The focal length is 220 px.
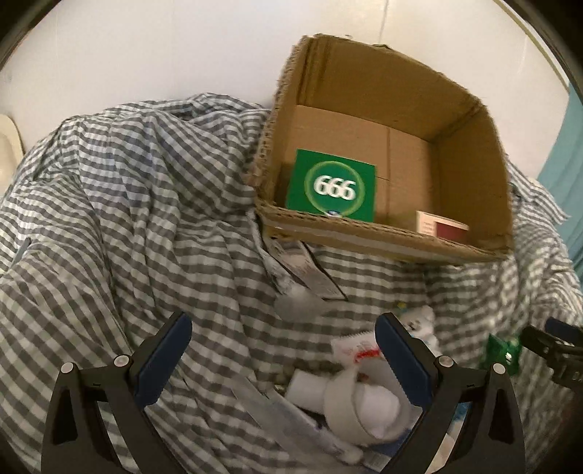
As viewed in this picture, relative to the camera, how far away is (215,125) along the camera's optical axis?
274 millimetres

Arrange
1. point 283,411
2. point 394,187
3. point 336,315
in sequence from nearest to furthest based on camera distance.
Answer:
point 283,411
point 336,315
point 394,187

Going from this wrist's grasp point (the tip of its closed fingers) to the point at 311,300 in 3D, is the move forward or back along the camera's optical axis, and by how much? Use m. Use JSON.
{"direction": "forward", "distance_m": 0.076}

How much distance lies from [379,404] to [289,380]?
80 mm

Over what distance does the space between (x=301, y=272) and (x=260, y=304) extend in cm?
5.3

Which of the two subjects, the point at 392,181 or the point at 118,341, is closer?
the point at 118,341

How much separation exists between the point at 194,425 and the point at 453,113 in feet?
1.611

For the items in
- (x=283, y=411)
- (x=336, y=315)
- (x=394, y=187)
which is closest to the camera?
(x=283, y=411)

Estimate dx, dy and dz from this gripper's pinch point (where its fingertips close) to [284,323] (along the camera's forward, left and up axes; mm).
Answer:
(67, -1, -34)

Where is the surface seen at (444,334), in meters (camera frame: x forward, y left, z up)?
(0.190, -0.180, -0.097)

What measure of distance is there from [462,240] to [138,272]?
0.342m

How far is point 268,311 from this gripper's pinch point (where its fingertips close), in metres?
0.075

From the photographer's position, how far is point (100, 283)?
16.4cm

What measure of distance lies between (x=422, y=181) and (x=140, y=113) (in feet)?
1.434

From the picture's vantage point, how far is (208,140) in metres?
0.262

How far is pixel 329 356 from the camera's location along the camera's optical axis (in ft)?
0.600

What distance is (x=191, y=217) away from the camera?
23.9 cm

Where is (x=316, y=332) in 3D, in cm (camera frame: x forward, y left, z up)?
(19.5, -3.1, -7.8)

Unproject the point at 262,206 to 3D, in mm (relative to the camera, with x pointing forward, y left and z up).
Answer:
(142, 13, 27)

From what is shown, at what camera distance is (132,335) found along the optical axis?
16.8 cm

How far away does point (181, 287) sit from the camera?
0.197m

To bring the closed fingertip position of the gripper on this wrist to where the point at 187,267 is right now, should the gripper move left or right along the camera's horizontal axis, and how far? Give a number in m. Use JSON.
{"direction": "left", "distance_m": 0.094}

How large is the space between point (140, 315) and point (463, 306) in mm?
370

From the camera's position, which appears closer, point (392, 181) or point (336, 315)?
point (336, 315)

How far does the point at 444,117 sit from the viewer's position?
23.5 centimetres

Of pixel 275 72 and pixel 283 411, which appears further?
pixel 275 72

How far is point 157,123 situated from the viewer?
233 millimetres
